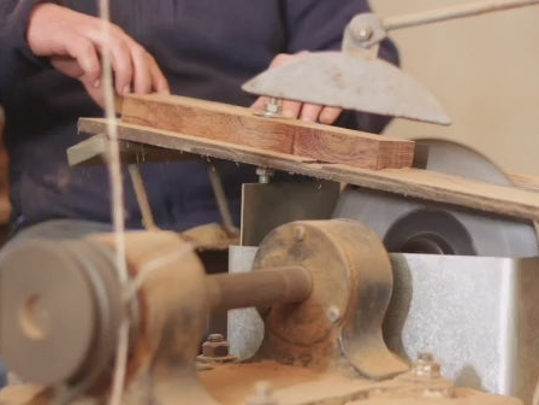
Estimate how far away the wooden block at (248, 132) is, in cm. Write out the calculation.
Opposite edges: (120, 102), (413, 161)
Physical span ≈ 31.1 cm
Apparent span = sqrt((413 - 120)^2 + (161 - 102)^2) = 299 px
Focal length ≈ 2030 px
Distance = focal length * physical span / apparent span = 2030 * 31.1 / 299 = 211.1 cm
